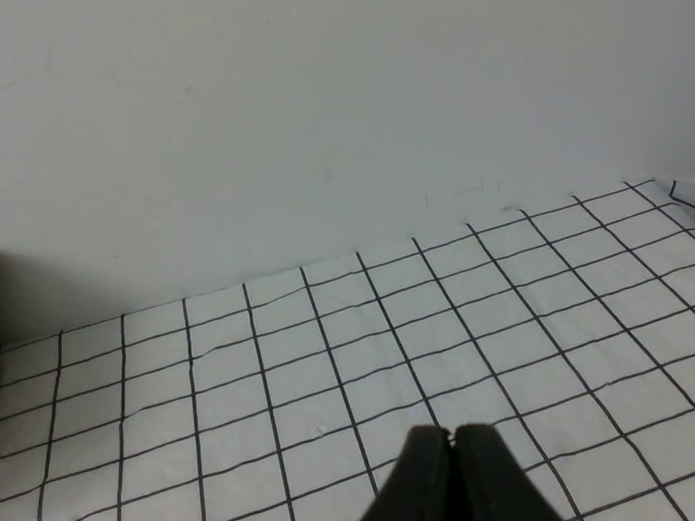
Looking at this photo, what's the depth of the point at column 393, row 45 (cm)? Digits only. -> 55.1
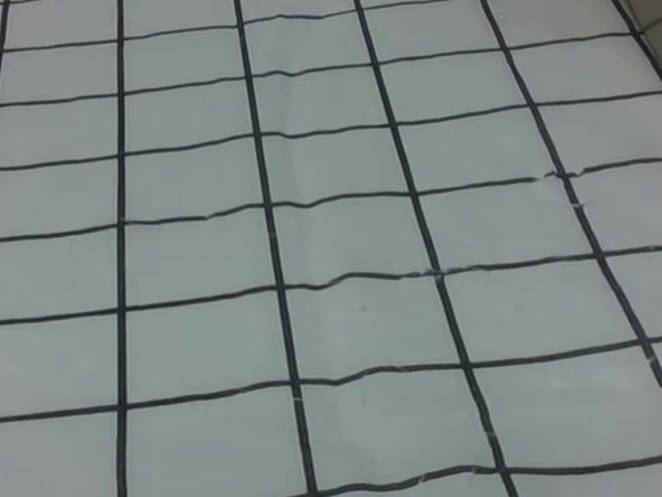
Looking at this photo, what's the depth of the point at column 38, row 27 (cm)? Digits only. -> 52.4
